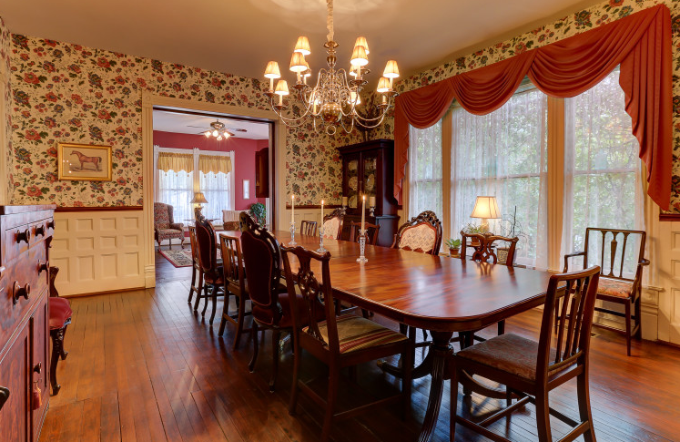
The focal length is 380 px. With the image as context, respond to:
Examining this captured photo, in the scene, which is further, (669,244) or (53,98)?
(53,98)

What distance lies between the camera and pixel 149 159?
4.84 metres

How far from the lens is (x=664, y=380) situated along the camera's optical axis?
2.33 meters

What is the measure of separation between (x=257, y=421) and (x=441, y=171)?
3661mm

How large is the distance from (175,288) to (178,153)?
564 cm

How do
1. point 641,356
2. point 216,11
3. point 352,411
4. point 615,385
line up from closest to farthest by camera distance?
1. point 352,411
2. point 615,385
3. point 641,356
4. point 216,11

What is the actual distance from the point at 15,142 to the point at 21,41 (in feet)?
3.52

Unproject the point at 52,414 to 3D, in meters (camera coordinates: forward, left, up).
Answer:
(2.04, 1.51, -1.01)

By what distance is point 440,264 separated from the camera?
8.03 feet

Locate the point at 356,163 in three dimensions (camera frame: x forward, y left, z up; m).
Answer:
(5.81, -0.25, 0.88)

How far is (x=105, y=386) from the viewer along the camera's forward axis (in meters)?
2.34

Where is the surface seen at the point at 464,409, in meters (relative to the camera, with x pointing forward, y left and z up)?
(2.03, -0.67, -1.01)

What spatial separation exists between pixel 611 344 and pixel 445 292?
2063 millimetres

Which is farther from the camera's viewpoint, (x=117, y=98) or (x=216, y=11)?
(x=117, y=98)

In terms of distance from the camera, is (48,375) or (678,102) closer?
(48,375)

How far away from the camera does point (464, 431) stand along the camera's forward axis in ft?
6.09

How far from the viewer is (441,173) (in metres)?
4.80

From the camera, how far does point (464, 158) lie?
446 cm

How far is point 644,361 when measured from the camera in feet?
8.54

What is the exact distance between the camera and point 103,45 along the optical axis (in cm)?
434

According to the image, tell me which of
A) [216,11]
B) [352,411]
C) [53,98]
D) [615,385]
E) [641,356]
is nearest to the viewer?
[352,411]

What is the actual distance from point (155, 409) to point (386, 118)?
4.67 m

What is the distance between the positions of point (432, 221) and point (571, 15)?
229 cm
